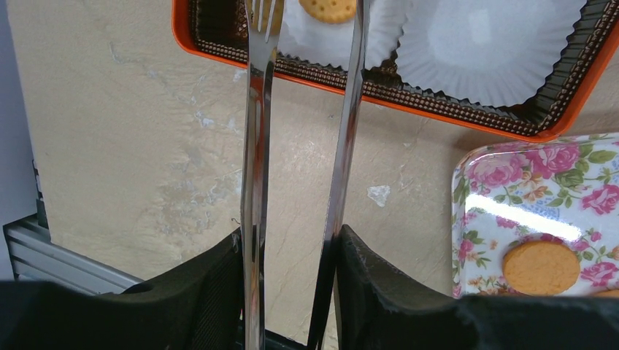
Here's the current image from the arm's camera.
Let me know whether pixel (x=409, y=263) is farther from the camera than 100mm. Answer: yep
Let me know whether pixel (x=214, y=160) is farther from the camera than 100mm. Answer: yep
Let me know whether pixel (x=19, y=52) is farther from the camera than 200mm. Answer: yep
Let me know whether pixel (x=273, y=141) is farther from the camera than 600mm. Answer: nope
